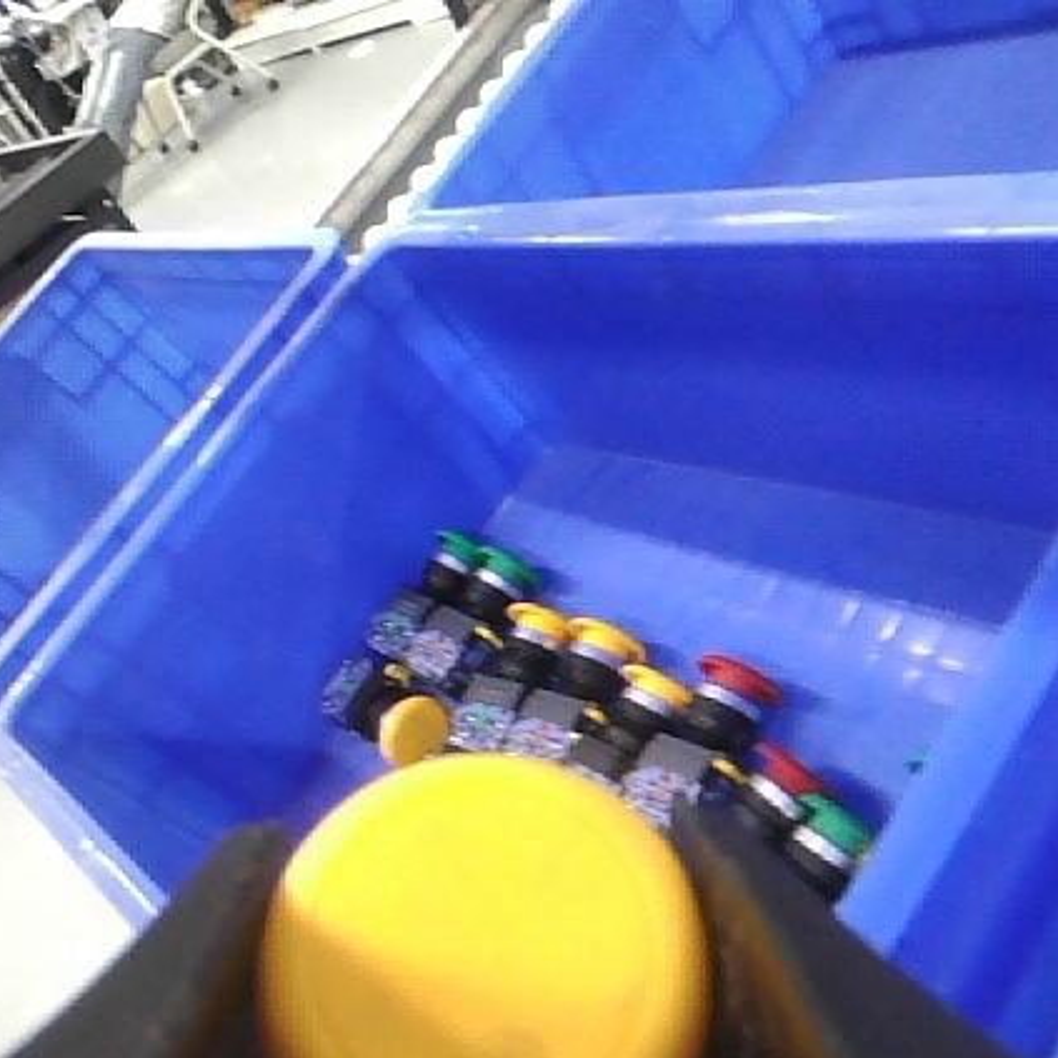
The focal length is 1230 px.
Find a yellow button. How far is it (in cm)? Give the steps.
Pixel: (488, 949)
Opposite edges: (261, 977), (706, 977)
Size in the image = 706 - 261 = 445 px
Actual size: about 3.4 cm
Distance from the camera = focal length * actual size / size in the image = 1230 * 3.4 / 445 = 9.4 cm
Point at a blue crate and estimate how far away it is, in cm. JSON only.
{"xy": [21, 481], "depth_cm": 97.2}
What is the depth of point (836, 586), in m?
0.526
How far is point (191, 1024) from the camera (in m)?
0.080
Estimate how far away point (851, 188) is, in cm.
42.6
